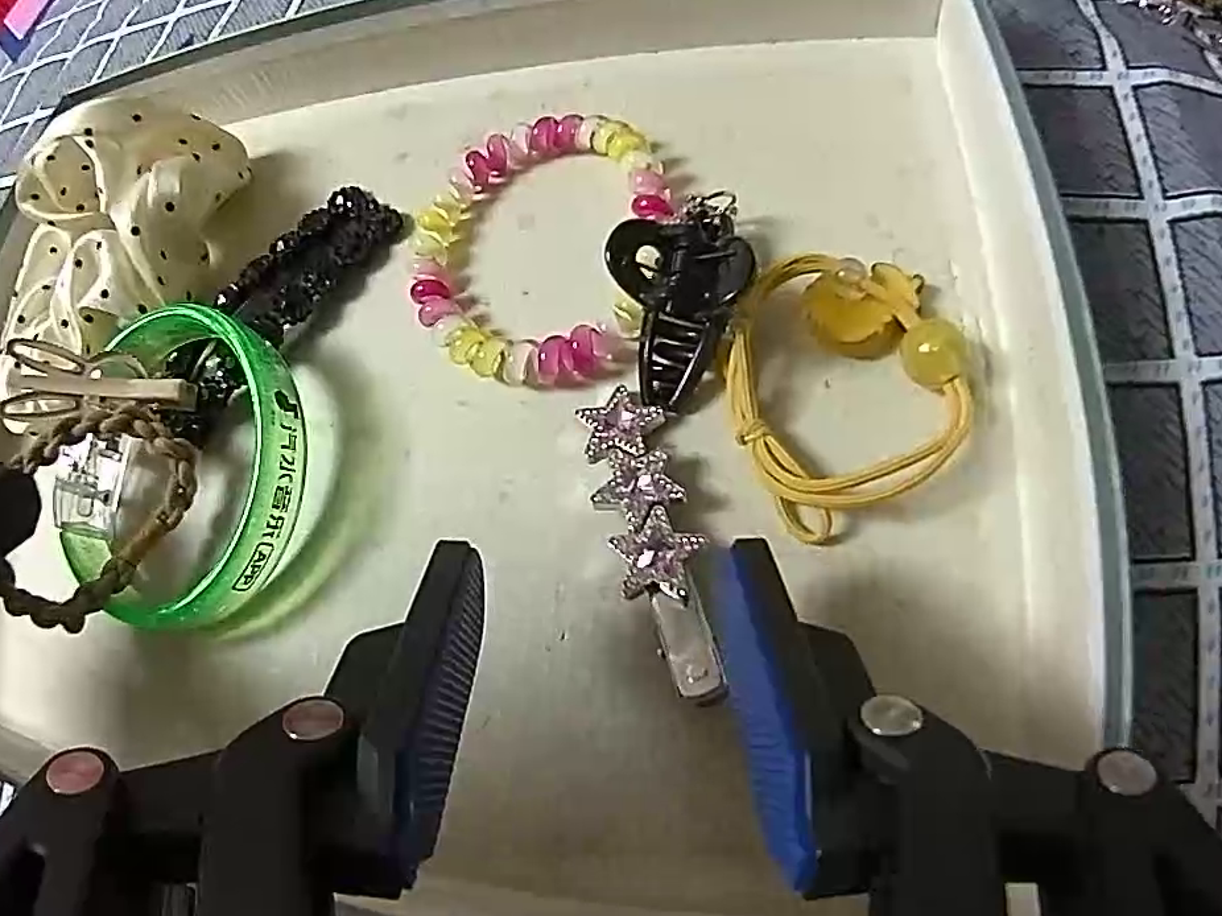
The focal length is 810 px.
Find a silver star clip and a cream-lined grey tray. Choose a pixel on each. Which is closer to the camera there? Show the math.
Silver star clip: at (651, 548), depth ≈ 14.6 cm
Cream-lined grey tray: at (833, 83), depth ≈ 19.2 cm
Depths: 14.6 < 19.2
Closer: silver star clip
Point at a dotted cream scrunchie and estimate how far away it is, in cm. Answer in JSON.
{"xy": [123, 190], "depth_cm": 19.3}
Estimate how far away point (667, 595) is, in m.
0.142
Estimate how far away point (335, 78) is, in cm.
22.6
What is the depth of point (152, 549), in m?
0.175
